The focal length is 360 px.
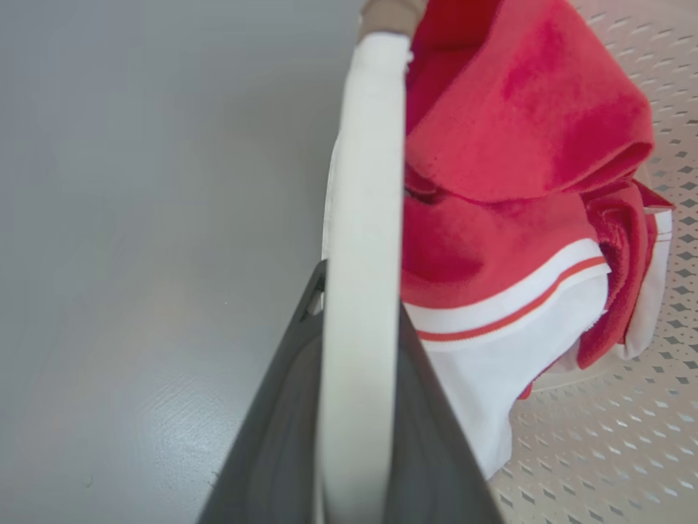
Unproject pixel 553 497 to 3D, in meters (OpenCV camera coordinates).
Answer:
(0.107, 0.123, 0.186)

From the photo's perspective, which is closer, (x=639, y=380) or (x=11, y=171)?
(x=11, y=171)

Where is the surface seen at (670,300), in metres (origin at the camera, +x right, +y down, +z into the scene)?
(0.211, 0.025, 0.231)

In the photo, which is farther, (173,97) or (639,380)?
(639,380)

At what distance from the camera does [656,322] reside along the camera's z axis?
23.2cm

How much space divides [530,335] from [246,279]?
14.6 cm

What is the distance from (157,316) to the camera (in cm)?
19.2

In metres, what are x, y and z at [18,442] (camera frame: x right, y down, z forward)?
(-0.176, 0.097, 0.178)

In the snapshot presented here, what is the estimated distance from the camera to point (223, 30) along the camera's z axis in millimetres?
182

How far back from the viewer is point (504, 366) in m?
0.123

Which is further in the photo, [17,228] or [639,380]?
[639,380]

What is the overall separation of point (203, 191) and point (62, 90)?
0.269 feet

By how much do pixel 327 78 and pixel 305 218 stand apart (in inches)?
3.22

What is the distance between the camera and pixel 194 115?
18.4 centimetres

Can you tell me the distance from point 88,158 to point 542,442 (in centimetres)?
29.5

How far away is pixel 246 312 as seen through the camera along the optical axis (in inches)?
8.12

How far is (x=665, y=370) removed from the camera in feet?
0.731

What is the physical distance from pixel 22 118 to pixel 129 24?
0.230 ft

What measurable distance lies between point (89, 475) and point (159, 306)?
0.104 meters

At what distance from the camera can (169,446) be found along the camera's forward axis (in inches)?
8.00

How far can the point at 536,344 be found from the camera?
12.5 centimetres
